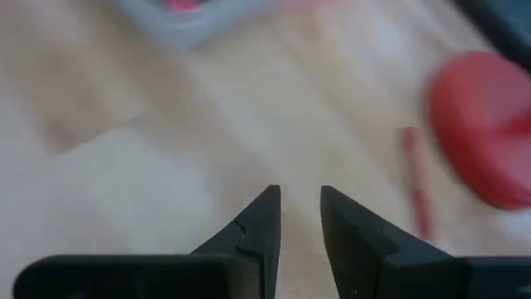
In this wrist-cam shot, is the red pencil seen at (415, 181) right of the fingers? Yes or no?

Yes.

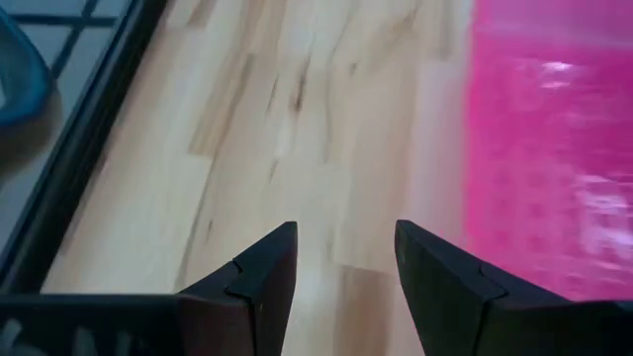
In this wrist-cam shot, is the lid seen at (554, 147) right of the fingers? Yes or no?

Yes.

